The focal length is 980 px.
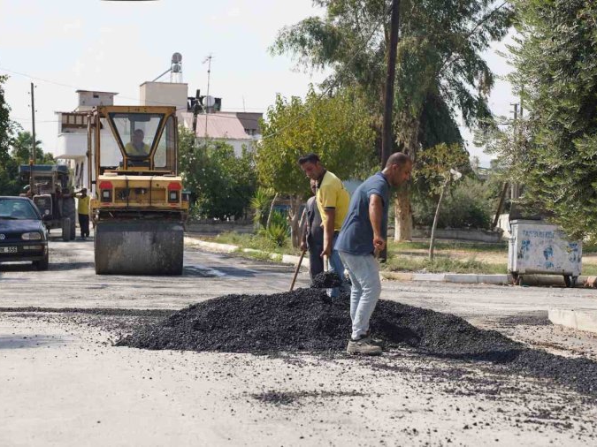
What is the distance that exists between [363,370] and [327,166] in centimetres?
2806

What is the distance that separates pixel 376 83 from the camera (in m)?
39.7

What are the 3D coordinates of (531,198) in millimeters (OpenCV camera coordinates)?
(2825, -306, 11806)

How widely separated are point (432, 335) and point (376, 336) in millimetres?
569

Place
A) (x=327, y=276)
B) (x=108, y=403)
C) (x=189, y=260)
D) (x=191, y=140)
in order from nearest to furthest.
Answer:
(x=108, y=403)
(x=327, y=276)
(x=189, y=260)
(x=191, y=140)

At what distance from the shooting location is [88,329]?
10.4 meters

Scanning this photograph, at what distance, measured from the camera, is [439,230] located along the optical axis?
2008 inches

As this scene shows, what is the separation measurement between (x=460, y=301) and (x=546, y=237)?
5.65 m

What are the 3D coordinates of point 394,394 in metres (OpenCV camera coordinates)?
(0.68, 1.22, 6.95)

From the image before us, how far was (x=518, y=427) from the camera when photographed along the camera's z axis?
5935 mm

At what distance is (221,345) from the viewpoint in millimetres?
9217

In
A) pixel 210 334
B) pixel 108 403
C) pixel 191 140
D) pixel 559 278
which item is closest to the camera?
pixel 108 403

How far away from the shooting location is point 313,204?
1367 centimetres

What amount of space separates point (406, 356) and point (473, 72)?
1282 inches

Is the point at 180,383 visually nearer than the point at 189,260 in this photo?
Yes

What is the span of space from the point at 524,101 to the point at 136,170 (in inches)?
437

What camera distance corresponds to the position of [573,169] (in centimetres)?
1070

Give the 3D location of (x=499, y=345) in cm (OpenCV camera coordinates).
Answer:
(190, 116, 920)

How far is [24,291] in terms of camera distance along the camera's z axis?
15010mm

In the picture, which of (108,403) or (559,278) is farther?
(559,278)

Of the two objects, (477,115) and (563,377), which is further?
(477,115)

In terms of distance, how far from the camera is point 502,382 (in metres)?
7.51

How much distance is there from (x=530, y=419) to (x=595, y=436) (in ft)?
1.70
